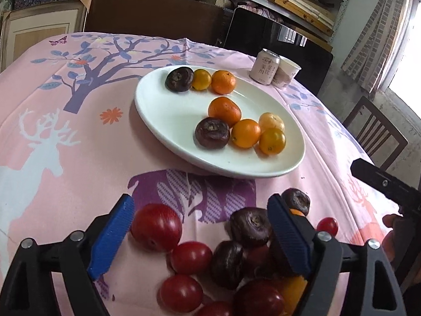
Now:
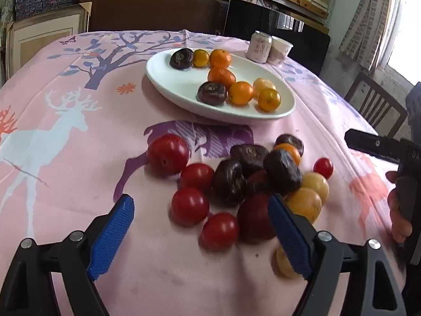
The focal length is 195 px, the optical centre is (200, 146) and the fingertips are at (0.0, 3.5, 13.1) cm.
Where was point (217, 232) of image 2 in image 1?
out of view
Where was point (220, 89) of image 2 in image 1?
[222, 130]
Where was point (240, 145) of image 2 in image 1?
[242, 210]
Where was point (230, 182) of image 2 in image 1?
[230, 270]
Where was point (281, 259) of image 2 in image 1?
out of view
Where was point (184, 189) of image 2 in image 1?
[176, 275]
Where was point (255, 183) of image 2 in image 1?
[256, 268]
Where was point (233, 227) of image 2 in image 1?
out of view
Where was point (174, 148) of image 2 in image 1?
[164, 224]
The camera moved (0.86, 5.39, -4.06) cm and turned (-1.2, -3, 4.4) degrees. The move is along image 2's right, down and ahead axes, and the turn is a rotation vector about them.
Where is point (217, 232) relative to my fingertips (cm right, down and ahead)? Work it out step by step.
In image 1: out of view, so can't triangulate
Depth: about 12.7 cm
Right of the camera: about 1.2 cm
Down from the camera: about 6.1 cm
From the fingertips = (right, down, depth) - fingertips = (1.2, 6.1, 12.7) - (0.0, 3.5, 13.1) = (1.2, 2.6, -0.4) cm
Between the fingers? no
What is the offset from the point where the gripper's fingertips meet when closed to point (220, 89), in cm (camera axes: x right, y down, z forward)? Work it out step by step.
In image 1: (222, 130)
Lens distortion: small
With the camera's turn undone = (222, 130) rotated by (1.2, 3, -4.4) degrees = (231, 124)
Disparity in y = 124 - 89 = 35 px
Pixels from centre = 124 - 146 = -22 px
Depth = (focal length * move down - pixels from centre * move ahead) / disparity = (195 * 5.39 - (-22) * (-4.06)) / 35 = (1051.05 - 89.32) / 35 = 961.73 / 35 = 27.5 cm
Right of the camera: about 2.9 cm
Down from the camera: about -8.2 cm
From the fingertips = (right, down, depth) - fingertips = (2.9, -8.2, 27.5) - (0.0, 3.5, 13.1) = (2.9, -11.7, 14.4) cm
Between the fingers? no
